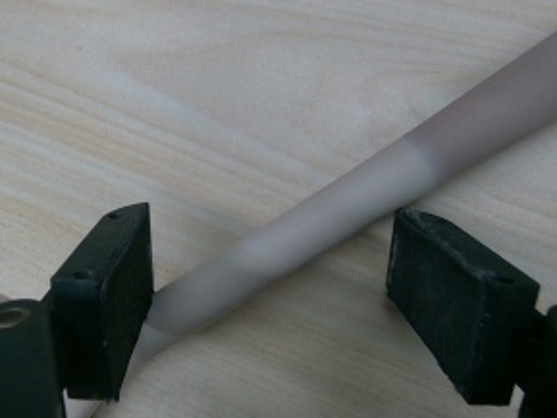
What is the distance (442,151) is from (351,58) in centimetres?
3.8

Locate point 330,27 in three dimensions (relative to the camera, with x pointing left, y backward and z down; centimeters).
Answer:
(-1.5, -12.7, -5.4)

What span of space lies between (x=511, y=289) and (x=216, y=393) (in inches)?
3.02

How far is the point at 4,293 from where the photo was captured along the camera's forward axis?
0.12m

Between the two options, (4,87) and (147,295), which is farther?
(4,87)

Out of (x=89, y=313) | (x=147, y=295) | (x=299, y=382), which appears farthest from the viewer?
(x=299, y=382)

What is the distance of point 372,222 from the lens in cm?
11.5

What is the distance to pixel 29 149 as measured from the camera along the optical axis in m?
0.12

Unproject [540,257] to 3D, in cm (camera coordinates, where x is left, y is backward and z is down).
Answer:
(-6.6, -11.3, 1.2)

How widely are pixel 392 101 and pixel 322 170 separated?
0.092 feet

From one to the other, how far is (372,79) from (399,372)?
3.14 inches

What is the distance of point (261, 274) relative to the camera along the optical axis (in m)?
0.11

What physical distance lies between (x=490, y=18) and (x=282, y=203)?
79mm

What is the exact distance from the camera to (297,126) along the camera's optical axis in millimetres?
122

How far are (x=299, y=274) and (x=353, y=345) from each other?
0.02 metres

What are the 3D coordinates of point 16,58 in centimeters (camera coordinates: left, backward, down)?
(8.7, -13.0, -5.0)

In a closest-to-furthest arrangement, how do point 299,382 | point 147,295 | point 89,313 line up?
point 89,313
point 147,295
point 299,382

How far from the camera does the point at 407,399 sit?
108 mm

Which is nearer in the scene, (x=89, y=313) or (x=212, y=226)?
(x=89, y=313)

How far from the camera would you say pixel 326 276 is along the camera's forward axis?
114 mm

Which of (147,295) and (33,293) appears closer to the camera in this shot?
(147,295)

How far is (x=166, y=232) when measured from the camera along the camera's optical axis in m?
0.12

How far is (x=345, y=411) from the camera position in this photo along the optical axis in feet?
0.35
